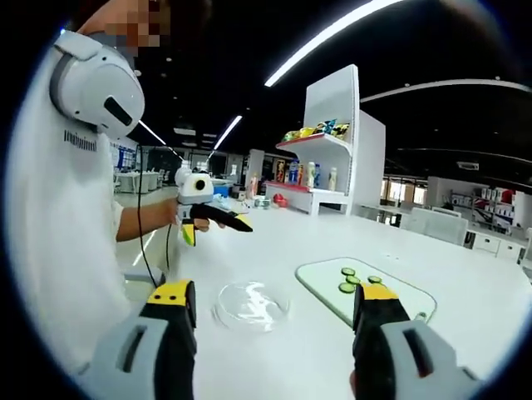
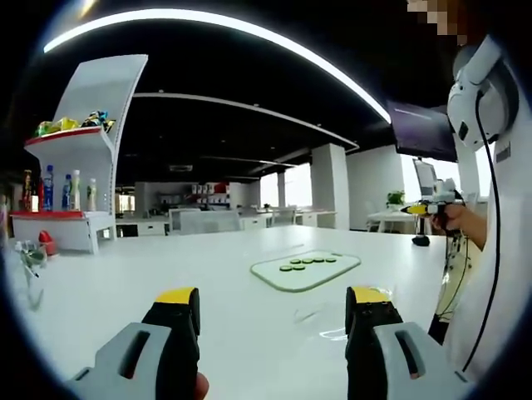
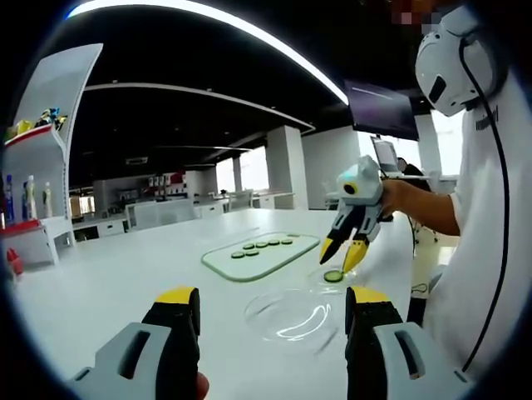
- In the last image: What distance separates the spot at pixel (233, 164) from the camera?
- Approximately 588.5 cm.
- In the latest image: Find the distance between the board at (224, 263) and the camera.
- Maybe 36.5 cm.
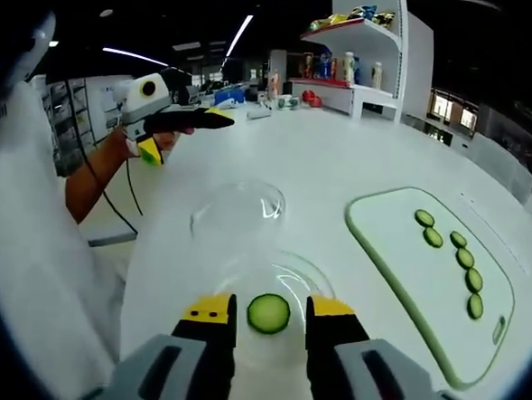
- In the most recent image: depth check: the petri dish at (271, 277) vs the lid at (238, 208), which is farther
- The lid sits farther back.
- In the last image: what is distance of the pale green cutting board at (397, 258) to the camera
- That's 15.2 cm.
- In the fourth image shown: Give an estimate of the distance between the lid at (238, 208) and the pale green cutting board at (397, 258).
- The distance is about 19.2 cm.
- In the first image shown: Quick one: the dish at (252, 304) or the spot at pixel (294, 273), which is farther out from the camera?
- It's the spot at pixel (294, 273).
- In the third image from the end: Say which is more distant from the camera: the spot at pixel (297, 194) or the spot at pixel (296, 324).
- The spot at pixel (297, 194) is more distant.
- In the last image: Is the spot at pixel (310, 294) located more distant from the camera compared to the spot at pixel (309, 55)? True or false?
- False.
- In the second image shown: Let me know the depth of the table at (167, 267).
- About 42.7 cm.
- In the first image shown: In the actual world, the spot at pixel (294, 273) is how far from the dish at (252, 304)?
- Estimated: 13.5 cm.
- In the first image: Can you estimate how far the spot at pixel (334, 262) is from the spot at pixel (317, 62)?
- Roughly 295.7 cm in a straight line.
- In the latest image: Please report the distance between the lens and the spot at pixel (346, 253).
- Approximately 17.2 cm.
